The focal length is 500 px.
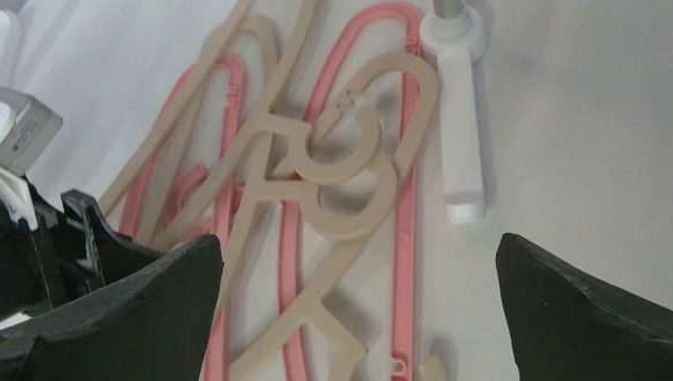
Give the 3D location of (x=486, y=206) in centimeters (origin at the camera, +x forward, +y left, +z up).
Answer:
(36.8, -11.2, -1.2)

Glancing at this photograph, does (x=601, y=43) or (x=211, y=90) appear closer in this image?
(x=601, y=43)

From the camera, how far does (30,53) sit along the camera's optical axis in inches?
25.18

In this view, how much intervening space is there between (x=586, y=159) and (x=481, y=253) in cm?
10.7

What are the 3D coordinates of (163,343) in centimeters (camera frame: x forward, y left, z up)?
(10.8, 3.6, -3.2)

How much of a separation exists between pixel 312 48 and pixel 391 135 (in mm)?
141

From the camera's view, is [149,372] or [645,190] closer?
[149,372]

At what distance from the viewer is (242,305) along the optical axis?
39.1 cm

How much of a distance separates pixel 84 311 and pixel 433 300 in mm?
287

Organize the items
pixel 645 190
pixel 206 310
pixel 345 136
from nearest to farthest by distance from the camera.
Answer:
pixel 206 310 → pixel 645 190 → pixel 345 136

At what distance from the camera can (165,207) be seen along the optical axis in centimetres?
45.7

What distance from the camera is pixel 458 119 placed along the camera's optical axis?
1.281ft

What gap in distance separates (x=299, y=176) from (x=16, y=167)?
20.6cm

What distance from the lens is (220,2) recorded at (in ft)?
1.895

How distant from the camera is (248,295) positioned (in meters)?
0.394

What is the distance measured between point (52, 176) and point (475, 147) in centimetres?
41.9

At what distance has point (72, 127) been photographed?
0.549 meters

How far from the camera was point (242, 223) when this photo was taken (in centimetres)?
41.8

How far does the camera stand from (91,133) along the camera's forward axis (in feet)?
1.760

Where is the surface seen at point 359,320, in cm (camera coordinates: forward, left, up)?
(35.6, -1.7, -9.2)

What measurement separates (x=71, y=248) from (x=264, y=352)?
144 millimetres

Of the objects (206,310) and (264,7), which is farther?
(264,7)

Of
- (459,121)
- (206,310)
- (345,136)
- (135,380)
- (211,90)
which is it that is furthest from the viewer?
(211,90)
